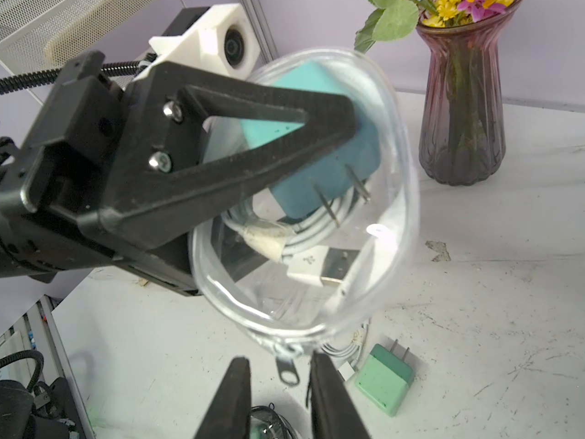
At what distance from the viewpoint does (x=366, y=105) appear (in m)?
0.109

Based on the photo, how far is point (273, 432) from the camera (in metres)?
0.319

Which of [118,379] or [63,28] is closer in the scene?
[63,28]

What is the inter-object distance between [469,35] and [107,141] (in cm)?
32.4

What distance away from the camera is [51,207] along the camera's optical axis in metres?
0.089

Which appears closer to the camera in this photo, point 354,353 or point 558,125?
point 354,353

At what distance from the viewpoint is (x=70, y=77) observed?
10.2 cm

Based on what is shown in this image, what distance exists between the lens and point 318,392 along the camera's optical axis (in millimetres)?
81

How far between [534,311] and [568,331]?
0.027 m

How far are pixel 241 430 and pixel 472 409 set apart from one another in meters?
0.311

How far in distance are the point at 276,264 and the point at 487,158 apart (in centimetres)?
39.3

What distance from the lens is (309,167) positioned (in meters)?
0.103

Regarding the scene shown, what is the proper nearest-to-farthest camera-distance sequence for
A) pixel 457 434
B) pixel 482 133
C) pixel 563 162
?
pixel 457 434 → pixel 482 133 → pixel 563 162

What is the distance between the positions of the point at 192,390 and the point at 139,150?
1.259 feet

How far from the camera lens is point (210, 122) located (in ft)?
0.403

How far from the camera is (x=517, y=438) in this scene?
0.285m

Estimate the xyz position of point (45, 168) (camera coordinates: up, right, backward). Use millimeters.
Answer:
(14, -74, -87)

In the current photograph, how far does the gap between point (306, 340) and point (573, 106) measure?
59.0 cm

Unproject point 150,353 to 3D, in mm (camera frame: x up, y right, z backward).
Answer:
(-180, -207, -450)

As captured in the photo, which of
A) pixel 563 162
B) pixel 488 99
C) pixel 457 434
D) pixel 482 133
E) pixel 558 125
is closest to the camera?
pixel 457 434

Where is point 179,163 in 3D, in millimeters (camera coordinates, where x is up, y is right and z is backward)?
(18, -39, -104)

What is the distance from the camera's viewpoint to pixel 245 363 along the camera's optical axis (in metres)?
0.091

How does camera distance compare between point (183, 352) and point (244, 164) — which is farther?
point (183, 352)
